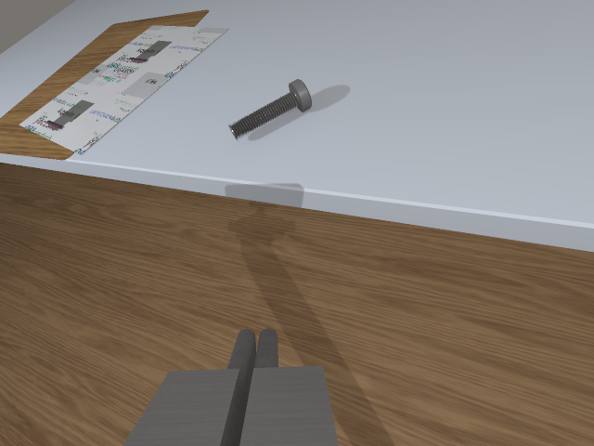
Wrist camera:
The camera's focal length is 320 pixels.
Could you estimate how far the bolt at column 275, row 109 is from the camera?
0.32 m
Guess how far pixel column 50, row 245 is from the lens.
1.68 m
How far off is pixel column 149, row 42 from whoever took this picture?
0.57 m
